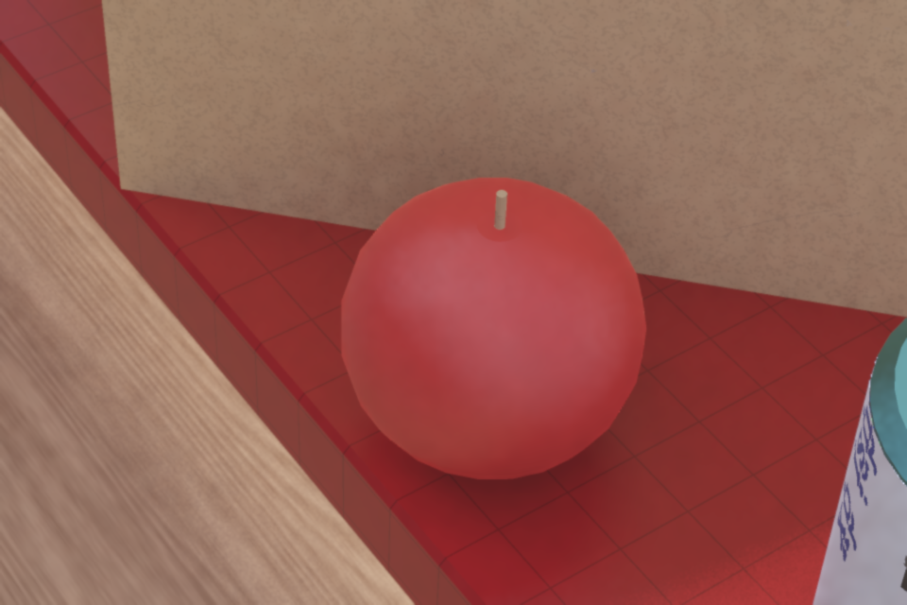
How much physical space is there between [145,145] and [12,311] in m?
1.016

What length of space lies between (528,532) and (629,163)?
10.3cm

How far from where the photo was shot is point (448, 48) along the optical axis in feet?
1.815

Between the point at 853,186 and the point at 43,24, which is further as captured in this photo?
the point at 43,24

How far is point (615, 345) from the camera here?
0.508 meters

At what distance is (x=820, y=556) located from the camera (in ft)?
1.736

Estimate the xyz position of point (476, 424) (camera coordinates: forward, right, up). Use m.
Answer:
(0.502, 0.005, -0.028)

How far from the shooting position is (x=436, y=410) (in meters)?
0.503

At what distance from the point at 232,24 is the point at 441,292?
10.8 cm

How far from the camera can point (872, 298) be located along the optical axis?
0.585 metres

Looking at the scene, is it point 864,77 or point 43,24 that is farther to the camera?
point 43,24

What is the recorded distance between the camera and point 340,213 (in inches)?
23.69

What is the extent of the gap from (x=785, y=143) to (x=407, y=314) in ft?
0.383

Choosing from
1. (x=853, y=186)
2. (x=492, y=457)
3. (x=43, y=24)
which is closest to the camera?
(x=492, y=457)

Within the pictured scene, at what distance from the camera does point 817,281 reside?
23.01 inches

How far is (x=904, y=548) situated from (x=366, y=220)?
22.7 cm

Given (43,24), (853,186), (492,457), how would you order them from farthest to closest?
(43,24), (853,186), (492,457)

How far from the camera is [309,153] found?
588 mm

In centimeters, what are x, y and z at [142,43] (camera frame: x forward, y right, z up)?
(57.2, -8.2, 6.8)

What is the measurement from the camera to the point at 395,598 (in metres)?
1.417

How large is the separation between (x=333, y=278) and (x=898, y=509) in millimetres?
216

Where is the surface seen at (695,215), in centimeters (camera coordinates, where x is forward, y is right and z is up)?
(57.6, 6.4, 2.3)
